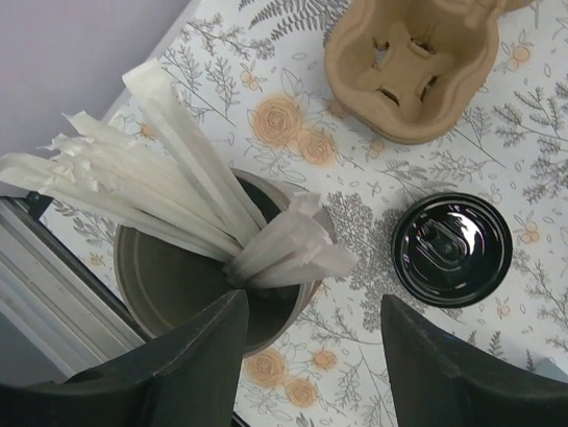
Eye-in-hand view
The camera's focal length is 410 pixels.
(1) With respect to the gripper, is the round black lid located on the left or on the right?
Solution: right
(2) How far past the fingertips, in the pointing direction, is the round black lid (mm)? Roughly is fine. Leave out the unit.
Solution: 134
